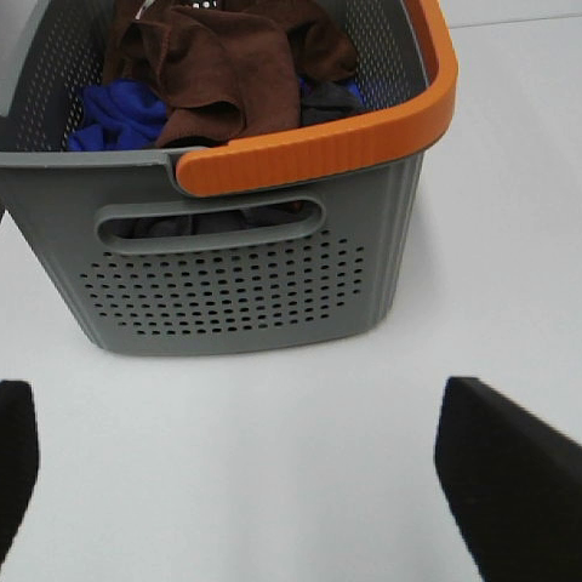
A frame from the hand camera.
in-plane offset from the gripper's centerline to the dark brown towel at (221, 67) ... Left 6 millimeters; up 51 millimeters.
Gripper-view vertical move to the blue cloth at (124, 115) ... Up.
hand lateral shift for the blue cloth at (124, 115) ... Left 85 millimeters.
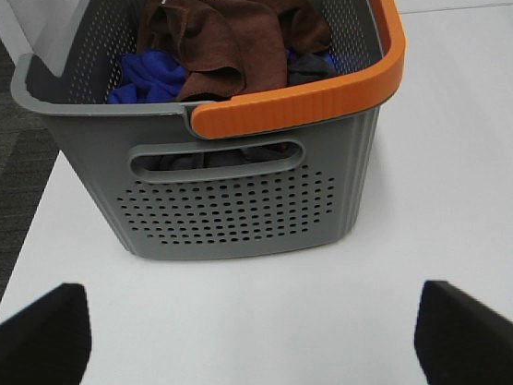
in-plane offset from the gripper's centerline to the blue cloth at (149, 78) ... Left 103 millimeters; up 16 millimeters.
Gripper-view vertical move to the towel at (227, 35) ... Up.
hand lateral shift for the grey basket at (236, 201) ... Left 9 millimeters.
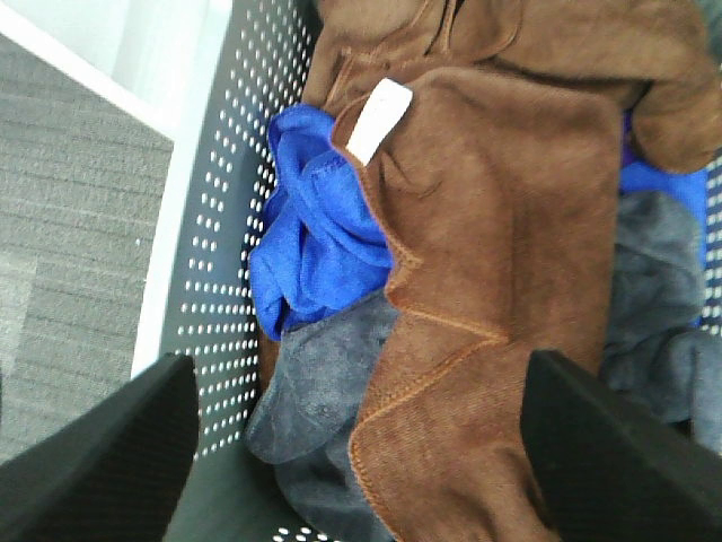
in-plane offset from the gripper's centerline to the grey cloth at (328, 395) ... Left 13 millimeters; down 98 millimeters.
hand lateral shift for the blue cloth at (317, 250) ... Left 21 millimeters.
